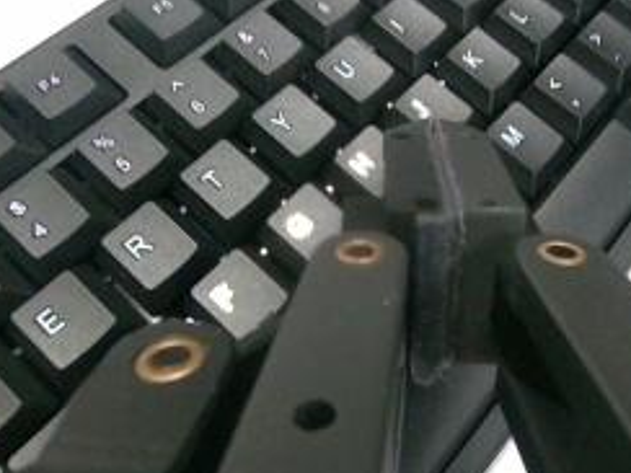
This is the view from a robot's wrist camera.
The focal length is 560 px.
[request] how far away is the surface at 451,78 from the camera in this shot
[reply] 12.5 cm
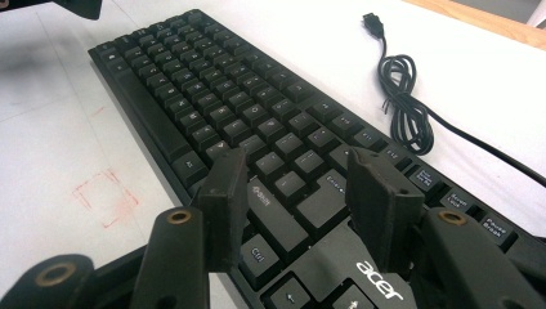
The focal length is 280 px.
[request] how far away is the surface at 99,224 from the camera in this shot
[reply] 17.1 cm
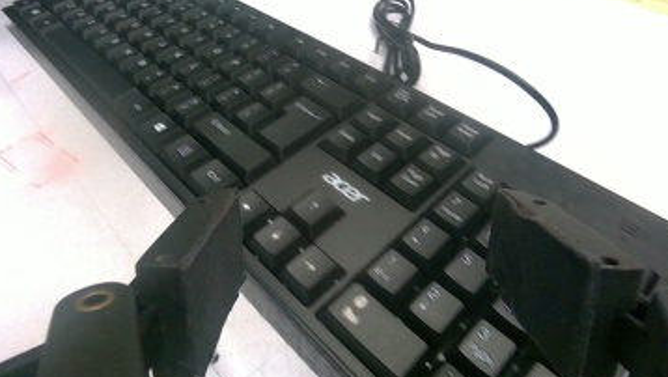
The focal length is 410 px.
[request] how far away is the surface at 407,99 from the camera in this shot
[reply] 20.3 cm
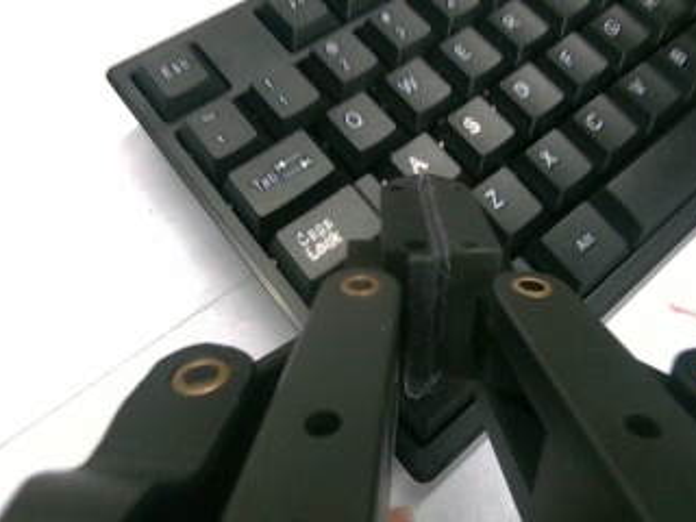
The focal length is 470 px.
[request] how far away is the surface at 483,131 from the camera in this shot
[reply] 11.7 cm
